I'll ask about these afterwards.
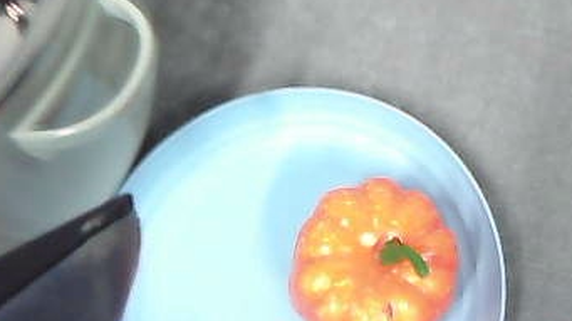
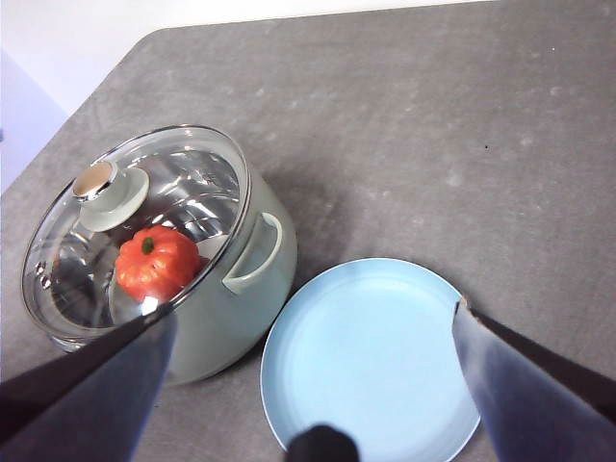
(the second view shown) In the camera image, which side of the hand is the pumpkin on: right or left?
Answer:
left
